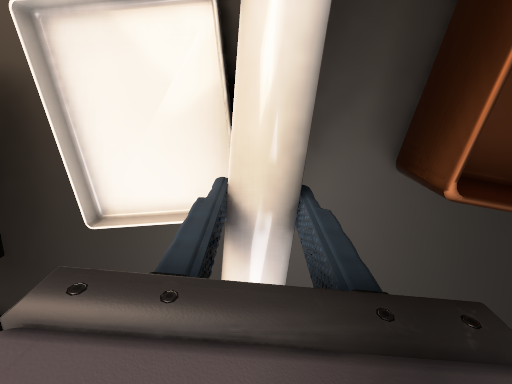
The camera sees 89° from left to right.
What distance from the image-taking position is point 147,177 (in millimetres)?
268

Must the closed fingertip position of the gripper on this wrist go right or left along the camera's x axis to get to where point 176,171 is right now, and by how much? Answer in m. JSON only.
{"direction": "left", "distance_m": 0.086}

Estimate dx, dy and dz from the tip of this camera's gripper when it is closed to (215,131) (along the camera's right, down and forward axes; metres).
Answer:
(-0.044, -0.061, 0.042)

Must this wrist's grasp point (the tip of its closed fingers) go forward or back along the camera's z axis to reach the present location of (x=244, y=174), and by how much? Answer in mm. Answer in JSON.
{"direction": "back", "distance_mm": 49}

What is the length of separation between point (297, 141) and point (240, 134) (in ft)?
0.11

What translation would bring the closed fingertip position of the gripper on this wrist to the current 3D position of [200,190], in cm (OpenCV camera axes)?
(-6.3, -0.4, 6.4)

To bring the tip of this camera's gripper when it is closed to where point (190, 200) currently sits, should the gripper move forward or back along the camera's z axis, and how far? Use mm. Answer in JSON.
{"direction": "forward", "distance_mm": 68}

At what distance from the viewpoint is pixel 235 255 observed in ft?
0.58

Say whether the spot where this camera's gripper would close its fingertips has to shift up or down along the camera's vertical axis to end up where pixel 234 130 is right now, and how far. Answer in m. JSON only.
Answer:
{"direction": "up", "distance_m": 0.041}

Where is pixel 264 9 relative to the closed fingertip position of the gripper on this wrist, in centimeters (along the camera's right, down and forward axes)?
(0.0, -9.5, -7.7)

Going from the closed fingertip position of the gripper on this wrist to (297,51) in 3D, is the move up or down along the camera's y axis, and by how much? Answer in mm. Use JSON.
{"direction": "up", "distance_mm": 76}

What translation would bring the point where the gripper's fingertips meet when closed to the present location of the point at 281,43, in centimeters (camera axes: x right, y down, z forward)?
(0.9, -7.9, -7.5)

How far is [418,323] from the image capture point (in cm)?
6.9

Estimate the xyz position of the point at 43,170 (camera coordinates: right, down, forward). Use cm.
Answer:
(-22.1, -2.2, 26.9)

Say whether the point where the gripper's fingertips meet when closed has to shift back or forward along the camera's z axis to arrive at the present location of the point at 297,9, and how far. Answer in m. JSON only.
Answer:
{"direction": "back", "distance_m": 0.079}

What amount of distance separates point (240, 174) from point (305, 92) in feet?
0.20

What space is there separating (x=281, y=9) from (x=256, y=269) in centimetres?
15.0

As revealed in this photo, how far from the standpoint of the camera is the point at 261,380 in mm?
50

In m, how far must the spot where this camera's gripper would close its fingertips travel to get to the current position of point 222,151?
0.07

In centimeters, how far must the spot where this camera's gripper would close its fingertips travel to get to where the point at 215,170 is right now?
7.7
